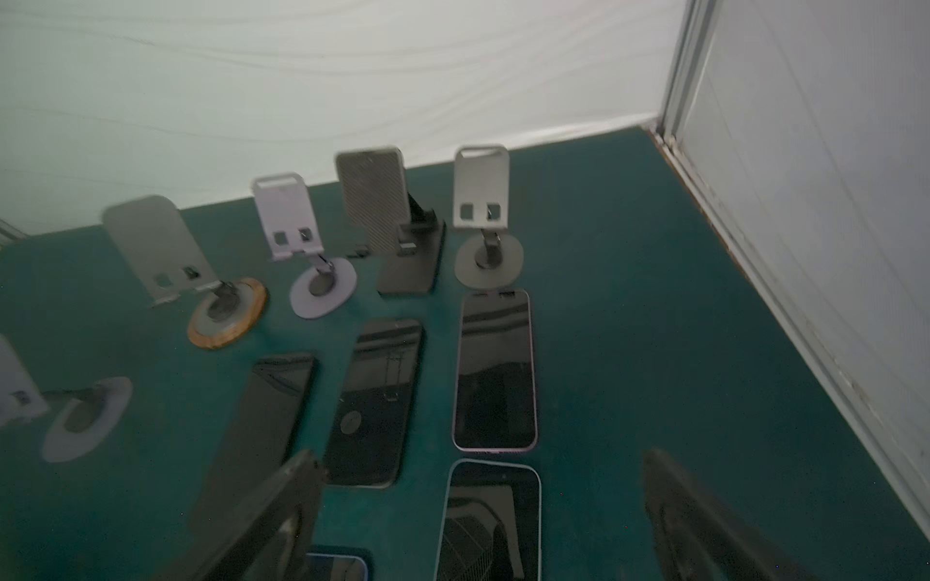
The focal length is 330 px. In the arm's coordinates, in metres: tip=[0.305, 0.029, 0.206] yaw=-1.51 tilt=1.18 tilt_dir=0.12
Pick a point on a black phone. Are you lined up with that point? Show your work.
Black phone: at (492, 531)
Going straight down, the gripper lands at: (506, 543)
Error right in the image ~ -0.010 m
Error up in the image ~ 0.008 m
Image right, in the arm's axes = (cos(yaw), sin(yaw)) = (cos(-1.51), sin(-1.51)) = (0.061, -0.998)
Image up, in the arm's axes = (-sin(yaw), cos(yaw)) = (0.998, 0.061)
Move = error right * image right + error up * image up = -0.010 * (0.061, -0.998) + 0.008 * (0.998, 0.061) = (0.007, 0.010) m
Target = tip + move = (0.305, 0.029) + (0.007, 0.010) = (0.312, 0.039) m
Distance to move = sqrt(0.007**2 + 0.010**2) = 0.012 m
Lined up (within 0.02 m)? 0.012 < 0.02, so yes
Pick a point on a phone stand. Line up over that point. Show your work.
Phone stand: at (324, 287)
Going straight down, the gripper lands at: (506, 543)
Error right in the image ~ -0.209 m
Error up in the image ~ 0.246 m
Image right, in the arm's axes = (cos(yaw), sin(yaw)) = (cos(-1.51), sin(-1.51)) = (0.061, -0.998)
Image up, in the arm's axes = (-sin(yaw), cos(yaw)) = (0.998, 0.061)
Move = error right * image right + error up * image up = -0.209 * (0.061, -0.998) + 0.246 * (0.998, 0.061) = (0.233, 0.224) m
Target = tip + move = (0.305, 0.029) + (0.233, 0.224) = (0.538, 0.253) m
Distance to move = sqrt(0.233**2 + 0.224**2) = 0.323 m
Lined up to begin with (within 0.02 m)? 0.323 >= 0.02, so no
